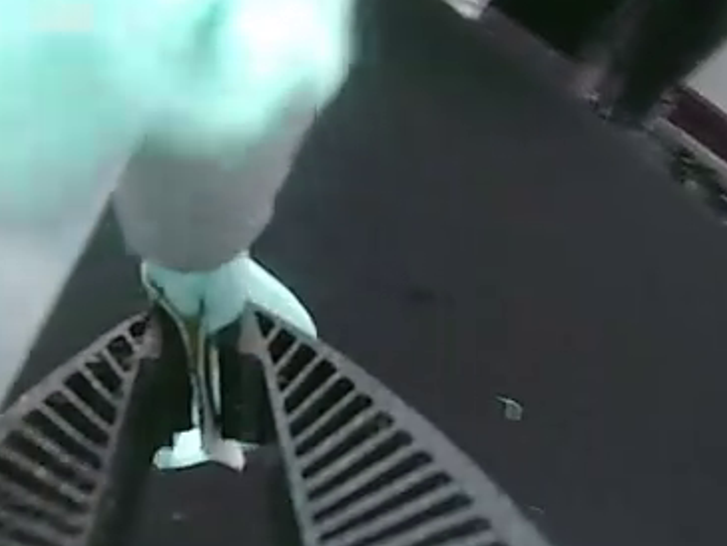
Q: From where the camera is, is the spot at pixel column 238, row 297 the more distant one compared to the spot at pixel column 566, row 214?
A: No
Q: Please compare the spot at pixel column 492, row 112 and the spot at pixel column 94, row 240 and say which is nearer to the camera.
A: The spot at pixel column 94, row 240
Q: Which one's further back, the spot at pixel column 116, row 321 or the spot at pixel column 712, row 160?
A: The spot at pixel column 712, row 160
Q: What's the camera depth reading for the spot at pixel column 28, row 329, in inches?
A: Around 9.6 in
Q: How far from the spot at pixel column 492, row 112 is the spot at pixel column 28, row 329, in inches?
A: Around 9.0 in
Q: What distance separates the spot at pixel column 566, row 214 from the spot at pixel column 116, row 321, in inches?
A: Around 8.0 in
